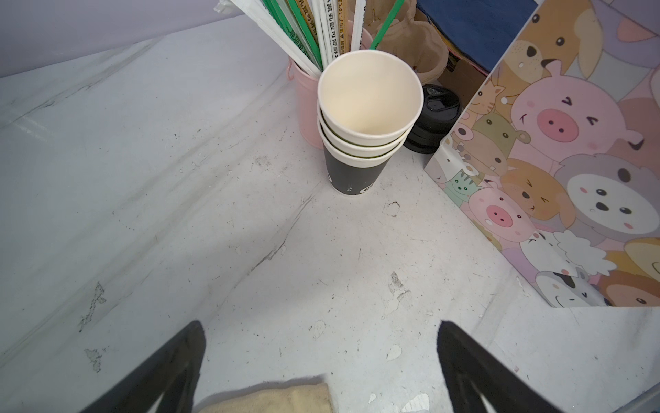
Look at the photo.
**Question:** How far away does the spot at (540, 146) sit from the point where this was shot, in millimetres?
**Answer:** 191 mm

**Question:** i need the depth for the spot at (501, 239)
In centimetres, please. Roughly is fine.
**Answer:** 28 cm

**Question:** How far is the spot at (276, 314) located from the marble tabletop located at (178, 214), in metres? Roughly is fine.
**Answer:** 0.18 m

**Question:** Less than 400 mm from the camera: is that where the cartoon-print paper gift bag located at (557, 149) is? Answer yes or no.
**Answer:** yes

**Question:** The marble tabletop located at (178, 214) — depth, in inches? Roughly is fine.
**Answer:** 12 in

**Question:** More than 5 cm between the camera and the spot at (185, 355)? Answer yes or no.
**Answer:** yes

